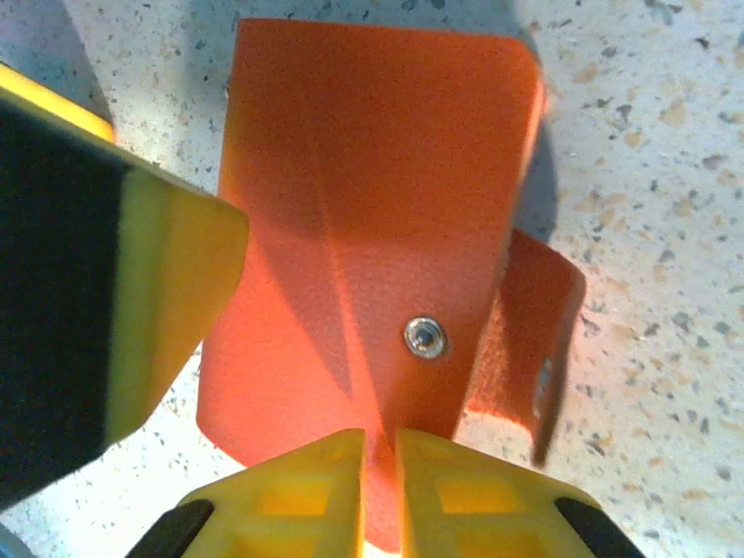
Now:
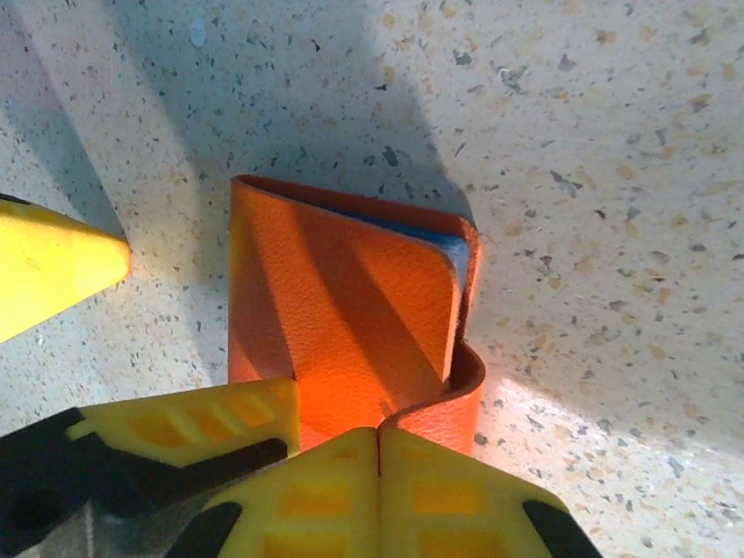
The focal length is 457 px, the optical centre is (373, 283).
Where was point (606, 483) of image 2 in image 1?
[676, 397]
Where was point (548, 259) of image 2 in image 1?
[626, 109]
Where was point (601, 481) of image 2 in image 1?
[670, 396]
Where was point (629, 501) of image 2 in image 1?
[705, 419]
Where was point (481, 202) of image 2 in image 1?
[547, 44]
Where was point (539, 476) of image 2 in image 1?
[590, 394]
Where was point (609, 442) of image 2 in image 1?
[686, 343]
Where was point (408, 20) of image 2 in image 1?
out of view
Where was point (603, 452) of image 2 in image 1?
[677, 357]
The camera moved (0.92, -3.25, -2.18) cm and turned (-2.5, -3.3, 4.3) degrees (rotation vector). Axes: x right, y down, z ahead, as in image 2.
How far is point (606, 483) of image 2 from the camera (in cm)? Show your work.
In image 1: (676, 397)
Lens distortion: small
With the camera's turn undone = (676, 397) rotated by (2.5, 3.3, -4.3) degrees = (720, 356)
Disparity in y = 356 - 483 = -127 px
Pixels from centre = 356 - 283 = 73 px
Depth = (focal length * move down - pixels from centre * move ahead) / disparity = (457 * (-3.25) - 73 * (-2.18)) / (-127) = (-1485.25 - (-159.14)) / (-127) = -1326.11 / (-127) = 10.4 cm
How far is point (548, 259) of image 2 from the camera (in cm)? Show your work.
In image 1: (626, 109)
Lens distortion: small
With the camera's turn undone = (626, 109) rotated by (2.5, 3.3, -4.3) degrees = (651, 59)
Disparity in y = 59 - 259 = -200 px
Pixels from centre = 59 - 283 = -224 px
Depth = (focal length * move down - pixels from centre * move ahead) / disparity = (457 * (-3.25) - (-224) * (-2.18)) / (-200) = (-1485.25 - 488.32) / (-200) = -1973.57 / (-200) = 9.9 cm
